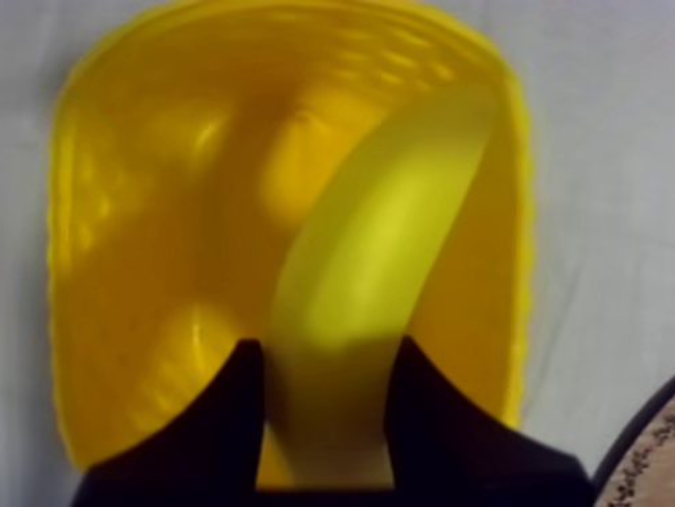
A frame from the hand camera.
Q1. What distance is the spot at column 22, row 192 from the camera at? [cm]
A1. 30.0 cm.

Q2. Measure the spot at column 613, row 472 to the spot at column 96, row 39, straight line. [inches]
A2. 17.8 in.

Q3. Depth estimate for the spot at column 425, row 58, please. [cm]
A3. 21.3 cm.

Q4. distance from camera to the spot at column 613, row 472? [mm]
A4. 297 mm.

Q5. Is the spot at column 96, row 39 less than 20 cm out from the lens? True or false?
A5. False.

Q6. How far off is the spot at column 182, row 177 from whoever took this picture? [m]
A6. 0.281 m.

